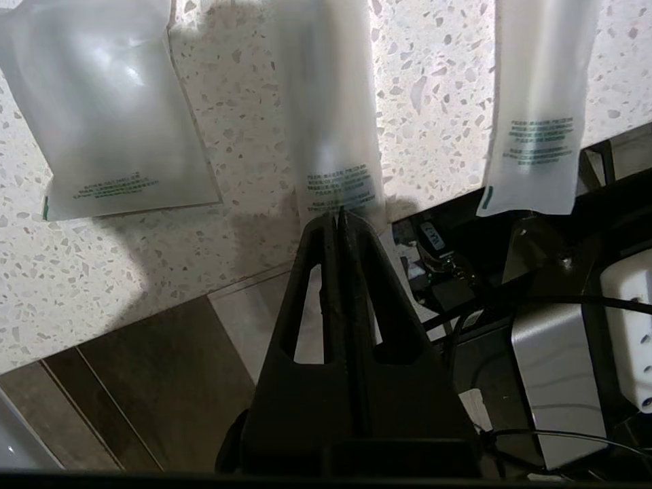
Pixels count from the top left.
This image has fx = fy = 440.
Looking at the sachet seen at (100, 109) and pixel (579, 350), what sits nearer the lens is the sachet seen at (100, 109).
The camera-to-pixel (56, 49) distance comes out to 14.4 cm.
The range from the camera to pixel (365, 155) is 17.2 cm.
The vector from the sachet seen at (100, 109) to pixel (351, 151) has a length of 9.0 cm.
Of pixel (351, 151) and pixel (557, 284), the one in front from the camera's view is pixel (351, 151).
